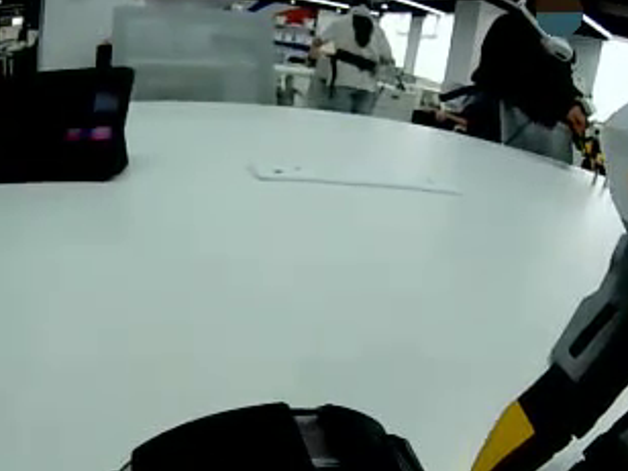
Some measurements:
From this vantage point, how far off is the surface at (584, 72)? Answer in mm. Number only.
5093
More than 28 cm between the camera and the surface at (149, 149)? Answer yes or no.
yes
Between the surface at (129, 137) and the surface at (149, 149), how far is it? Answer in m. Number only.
0.089
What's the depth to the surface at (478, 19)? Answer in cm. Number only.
554.8
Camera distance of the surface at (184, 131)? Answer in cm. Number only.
71.4
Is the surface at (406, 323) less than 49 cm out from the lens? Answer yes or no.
yes
